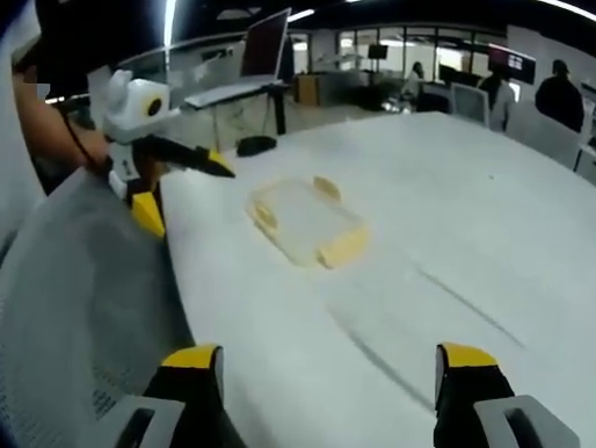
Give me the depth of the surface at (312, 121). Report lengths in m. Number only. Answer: 3.570
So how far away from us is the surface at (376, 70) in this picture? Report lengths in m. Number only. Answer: 4.399
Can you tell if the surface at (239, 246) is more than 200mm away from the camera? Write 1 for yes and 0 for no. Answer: 1
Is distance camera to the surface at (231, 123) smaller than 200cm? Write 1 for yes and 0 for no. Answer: 1
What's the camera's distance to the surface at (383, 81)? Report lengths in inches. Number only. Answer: 170.1
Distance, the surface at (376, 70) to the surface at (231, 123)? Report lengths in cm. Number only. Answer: 487.2
